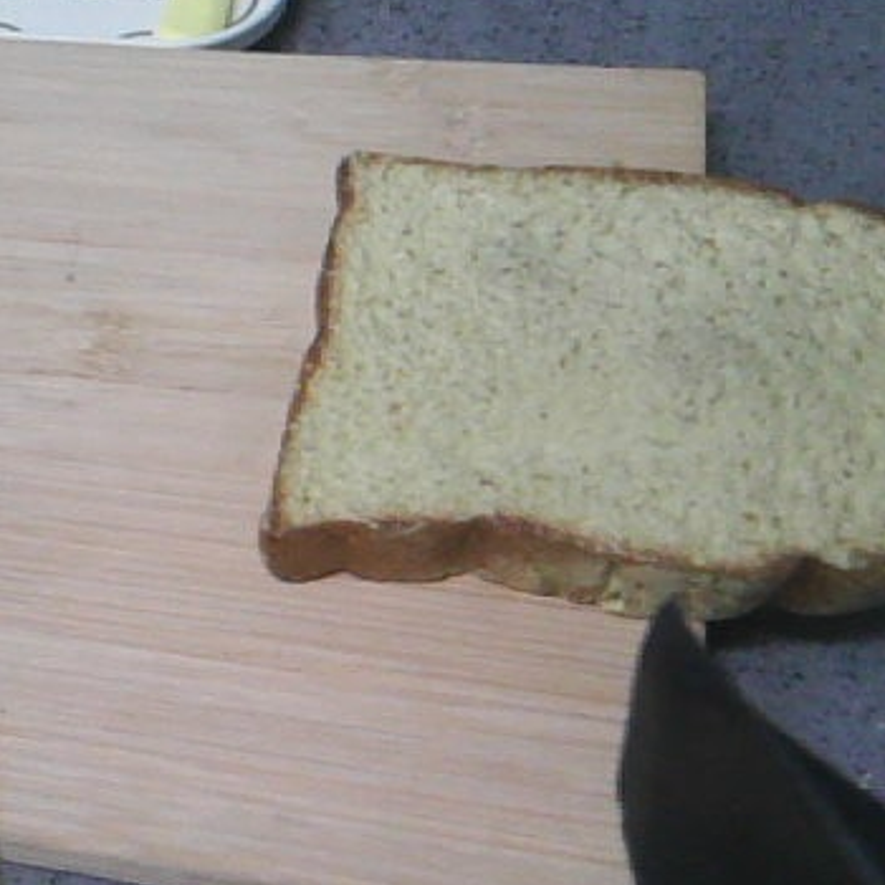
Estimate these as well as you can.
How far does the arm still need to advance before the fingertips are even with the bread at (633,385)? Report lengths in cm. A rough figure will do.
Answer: 15
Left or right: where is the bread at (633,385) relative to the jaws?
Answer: right
